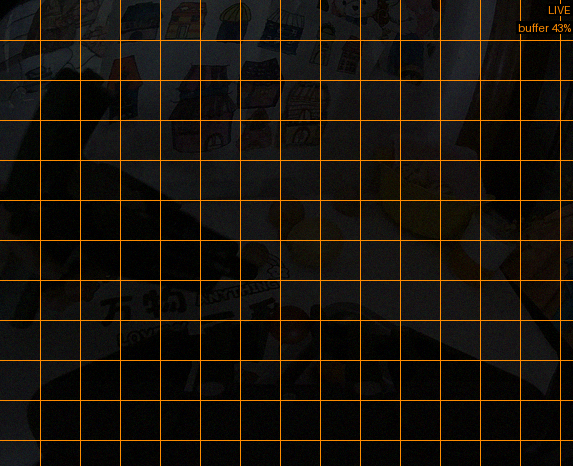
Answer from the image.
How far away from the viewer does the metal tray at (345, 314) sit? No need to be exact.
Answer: 10in.
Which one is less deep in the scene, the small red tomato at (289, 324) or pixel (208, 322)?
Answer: The small red tomato at (289, 324).
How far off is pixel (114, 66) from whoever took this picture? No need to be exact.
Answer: 8in.
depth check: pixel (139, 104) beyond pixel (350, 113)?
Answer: No.
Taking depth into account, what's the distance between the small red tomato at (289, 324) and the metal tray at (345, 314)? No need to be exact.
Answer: 5in.
